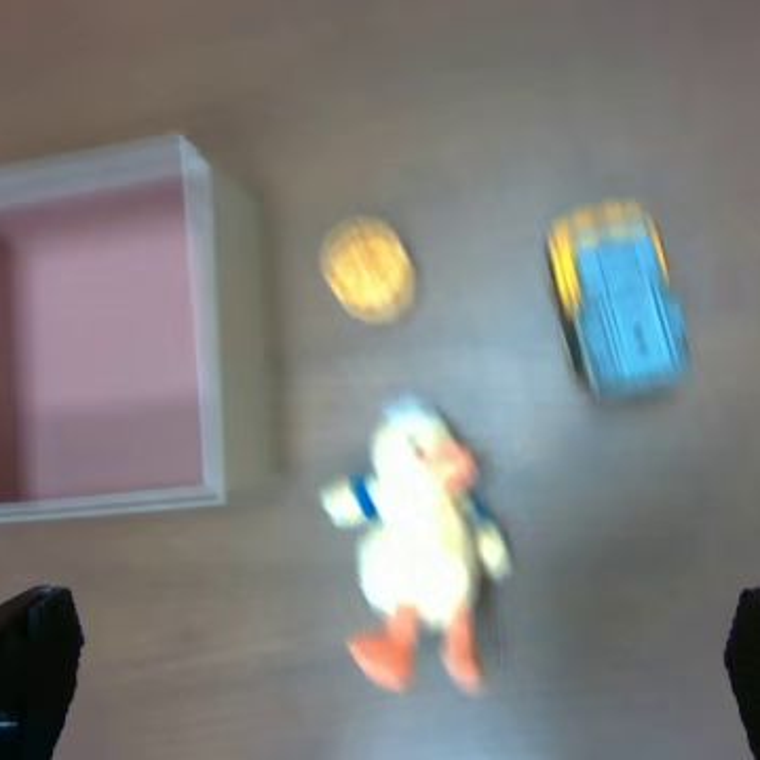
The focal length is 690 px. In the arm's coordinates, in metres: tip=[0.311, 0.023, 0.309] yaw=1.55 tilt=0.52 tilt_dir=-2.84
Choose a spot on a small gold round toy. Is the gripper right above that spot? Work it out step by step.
Small gold round toy: at (368, 267)
Where the gripper would land: (492, 469)
Offset right in the picture ≈ -0.072 m
Offset up in the picture ≈ 0.121 m
Picture right, in the arm's axes = (cos(yaw), sin(yaw)) = (cos(1.55), sin(1.55)) = (0.021, 1.000)
Picture up, in the arm's axes = (-sin(yaw), cos(yaw)) = (-1.000, 0.021)
Move = offset right · picture right + offset up · picture up = -0.072 · (0.021, 1.000) + 0.121 · (-1.000, 0.021) = (-0.123, -0.069) m
New position = tip + move = (0.311, 0.023) + (-0.123, -0.069) = (0.188, -0.046) m
Length of the move = √((-0.123)² + (-0.069)²) = 0.141 m
Lined up (within 0.02 m)? 0.141 ≥ 0.02, so no
